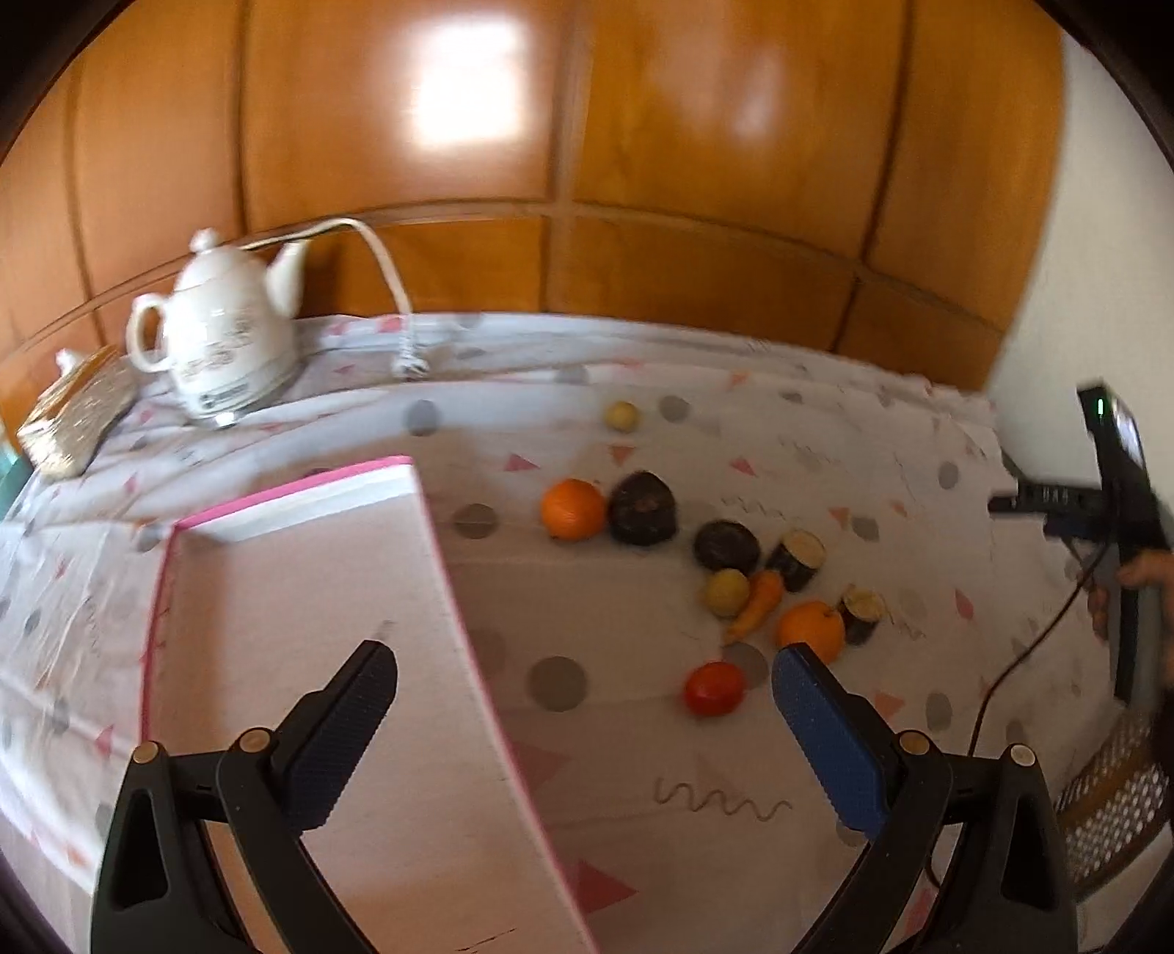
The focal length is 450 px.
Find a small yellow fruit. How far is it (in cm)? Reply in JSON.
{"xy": [727, 591], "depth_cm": 24.6}
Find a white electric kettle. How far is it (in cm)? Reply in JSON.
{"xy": [226, 329], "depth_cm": 29.4}
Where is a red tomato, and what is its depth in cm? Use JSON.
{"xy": [715, 687], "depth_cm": 19.6}
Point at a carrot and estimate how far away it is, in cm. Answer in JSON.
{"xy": [768, 588], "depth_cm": 25.2}
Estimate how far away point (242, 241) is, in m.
0.356
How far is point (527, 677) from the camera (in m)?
0.213
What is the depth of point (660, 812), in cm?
16.8
